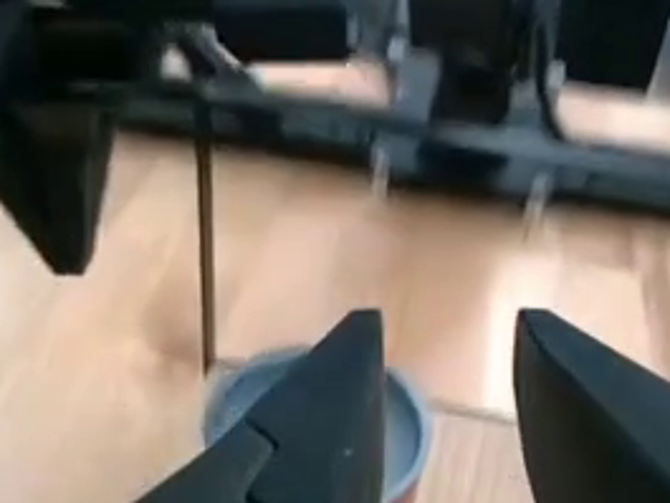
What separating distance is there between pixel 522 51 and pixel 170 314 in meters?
0.27

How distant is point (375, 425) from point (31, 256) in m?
0.45

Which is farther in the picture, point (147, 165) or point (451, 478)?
point (147, 165)

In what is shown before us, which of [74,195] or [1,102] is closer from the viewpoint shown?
[1,102]

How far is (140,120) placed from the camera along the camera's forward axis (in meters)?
0.61

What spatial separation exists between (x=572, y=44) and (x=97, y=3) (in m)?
2.47

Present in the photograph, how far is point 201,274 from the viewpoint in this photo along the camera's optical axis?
489mm

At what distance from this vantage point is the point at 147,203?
54.3cm

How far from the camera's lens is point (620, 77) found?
98.01 inches

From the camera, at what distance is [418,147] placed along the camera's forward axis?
59.1cm

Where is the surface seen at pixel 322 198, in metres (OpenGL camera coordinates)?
(-0.008, 0.036, -0.559)

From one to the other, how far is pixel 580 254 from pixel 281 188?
0.20 metres

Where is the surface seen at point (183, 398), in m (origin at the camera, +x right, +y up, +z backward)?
(-0.074, -0.072, -0.412)

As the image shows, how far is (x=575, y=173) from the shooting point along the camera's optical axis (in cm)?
57.4

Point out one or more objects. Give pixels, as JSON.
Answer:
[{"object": "blue-topped can", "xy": [403, 451]}]

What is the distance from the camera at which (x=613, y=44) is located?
243.3cm

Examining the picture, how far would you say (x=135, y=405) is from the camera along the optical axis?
1.333ft

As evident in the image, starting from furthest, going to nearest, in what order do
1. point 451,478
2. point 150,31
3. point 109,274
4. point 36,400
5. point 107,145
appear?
point 109,274 > point 36,400 > point 451,478 > point 107,145 > point 150,31
